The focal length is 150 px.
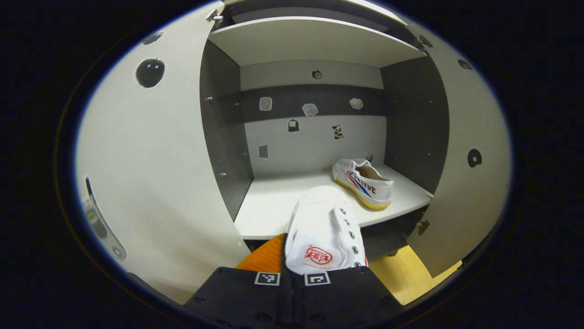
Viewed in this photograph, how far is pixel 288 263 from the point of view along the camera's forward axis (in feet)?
0.276

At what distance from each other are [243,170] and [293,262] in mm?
318

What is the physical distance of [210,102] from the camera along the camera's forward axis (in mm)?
193

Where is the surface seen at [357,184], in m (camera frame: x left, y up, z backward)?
(-0.150, -0.048, -0.308)

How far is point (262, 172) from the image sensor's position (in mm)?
471

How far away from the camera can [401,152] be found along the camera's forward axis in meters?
0.365

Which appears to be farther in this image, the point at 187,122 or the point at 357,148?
the point at 357,148

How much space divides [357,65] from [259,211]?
0.580 m

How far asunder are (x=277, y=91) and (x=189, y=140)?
13.28 inches

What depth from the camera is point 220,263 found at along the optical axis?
134mm

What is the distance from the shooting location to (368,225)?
0.775ft

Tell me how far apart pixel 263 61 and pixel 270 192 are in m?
0.443

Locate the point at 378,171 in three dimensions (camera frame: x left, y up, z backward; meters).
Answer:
(-0.297, -0.022, -0.435)

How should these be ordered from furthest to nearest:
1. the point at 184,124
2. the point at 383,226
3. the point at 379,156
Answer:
the point at 379,156, the point at 383,226, the point at 184,124

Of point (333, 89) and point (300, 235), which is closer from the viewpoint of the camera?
point (300, 235)

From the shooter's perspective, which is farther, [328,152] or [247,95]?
[328,152]

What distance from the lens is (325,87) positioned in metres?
0.378

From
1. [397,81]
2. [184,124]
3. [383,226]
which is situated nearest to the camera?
[184,124]

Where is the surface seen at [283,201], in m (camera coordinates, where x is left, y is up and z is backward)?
(0.019, -0.095, -0.331)

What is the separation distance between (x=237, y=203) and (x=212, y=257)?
0.179 metres

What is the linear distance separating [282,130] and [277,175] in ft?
0.540

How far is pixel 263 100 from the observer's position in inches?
15.01

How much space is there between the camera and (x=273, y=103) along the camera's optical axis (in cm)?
38.9
